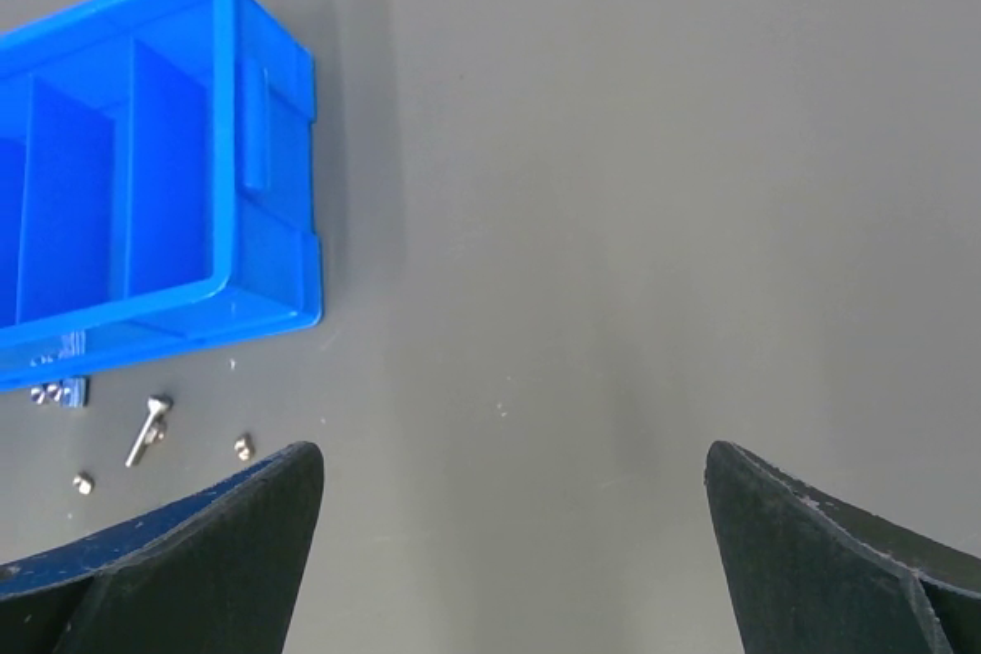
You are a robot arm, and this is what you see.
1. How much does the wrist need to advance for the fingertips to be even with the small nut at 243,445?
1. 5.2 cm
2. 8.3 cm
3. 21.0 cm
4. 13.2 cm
4
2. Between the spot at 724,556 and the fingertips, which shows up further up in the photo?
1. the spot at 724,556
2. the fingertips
2
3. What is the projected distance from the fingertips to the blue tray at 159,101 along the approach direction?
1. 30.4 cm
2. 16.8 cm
1
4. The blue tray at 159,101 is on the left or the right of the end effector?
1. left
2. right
1
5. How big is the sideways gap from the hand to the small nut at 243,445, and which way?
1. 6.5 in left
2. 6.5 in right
1
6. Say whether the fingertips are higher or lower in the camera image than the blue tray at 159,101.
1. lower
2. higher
1
